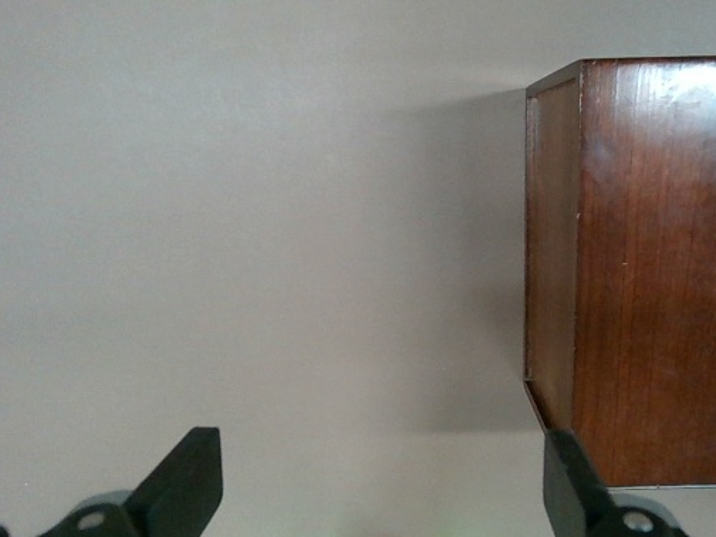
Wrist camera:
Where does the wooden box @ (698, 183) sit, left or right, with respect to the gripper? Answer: Hmm, right.
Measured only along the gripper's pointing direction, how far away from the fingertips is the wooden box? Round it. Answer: Around 25 centimetres to go.
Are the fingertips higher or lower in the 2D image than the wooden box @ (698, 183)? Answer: The fingertips are lower in the 2D image.
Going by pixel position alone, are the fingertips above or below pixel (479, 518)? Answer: In the 2D image, the fingertips are above pixel (479, 518).
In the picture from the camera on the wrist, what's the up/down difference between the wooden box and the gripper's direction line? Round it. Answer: 9 centimetres up relative to the gripper axis.
